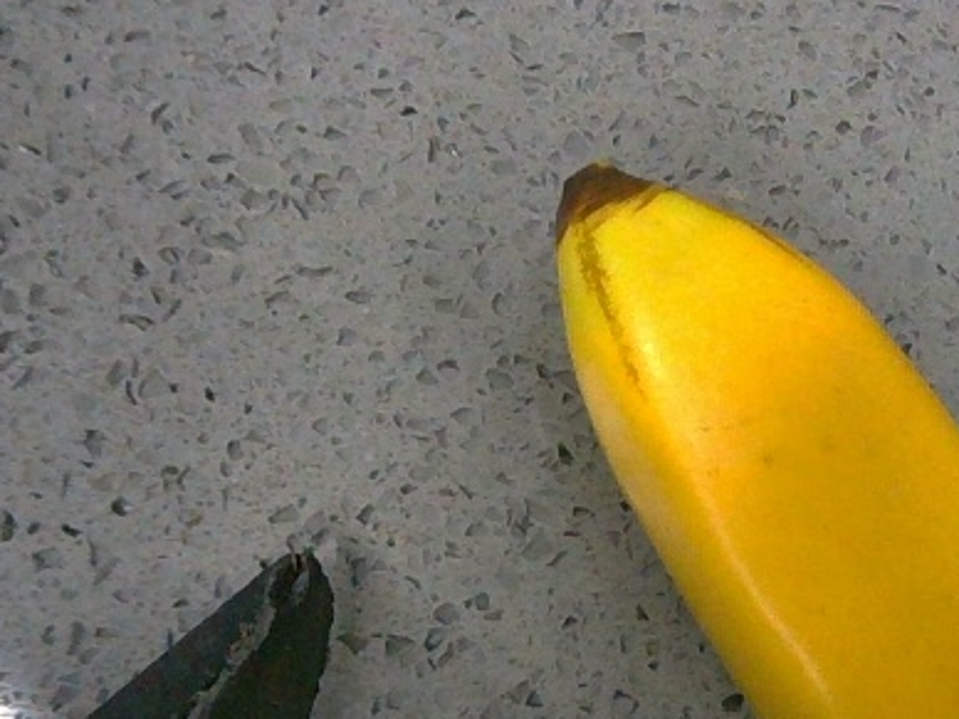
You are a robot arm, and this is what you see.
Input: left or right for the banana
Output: Right.
